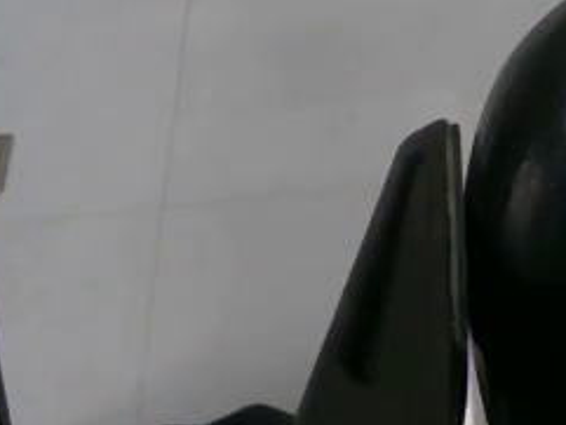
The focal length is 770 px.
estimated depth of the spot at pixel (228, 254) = 1.25 m
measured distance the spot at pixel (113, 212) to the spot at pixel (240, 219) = 0.23 m
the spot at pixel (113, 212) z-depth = 1.37 m
